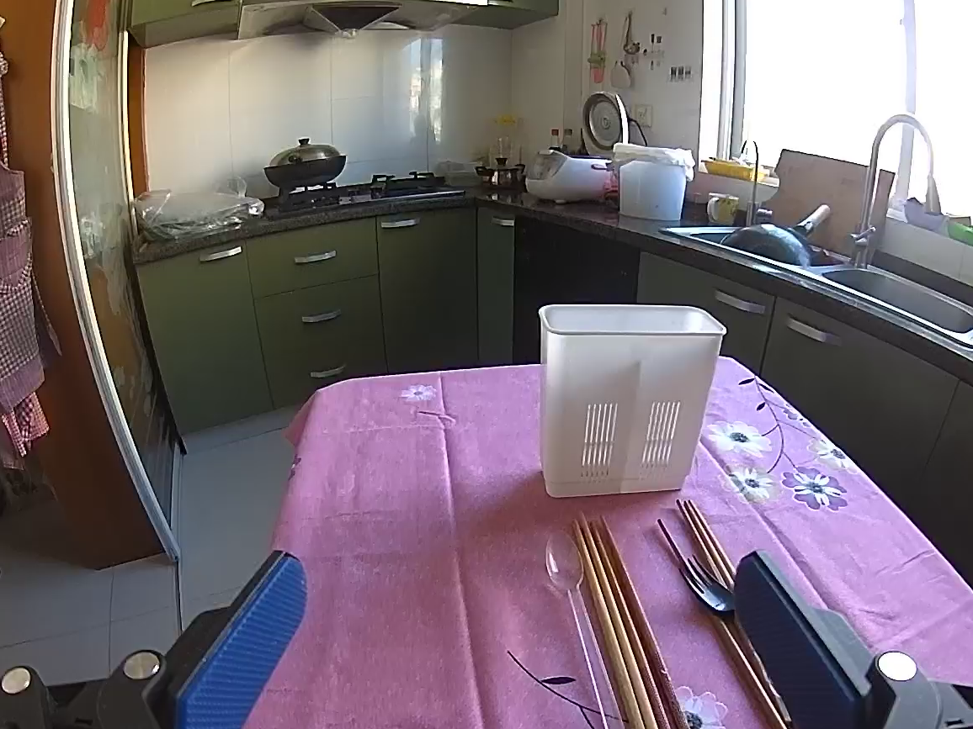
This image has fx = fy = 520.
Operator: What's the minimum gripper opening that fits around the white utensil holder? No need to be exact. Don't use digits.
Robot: one hundred forty-one millimetres
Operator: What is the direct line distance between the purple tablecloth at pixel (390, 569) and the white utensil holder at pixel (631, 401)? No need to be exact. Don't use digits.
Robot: two hundred thirty millimetres
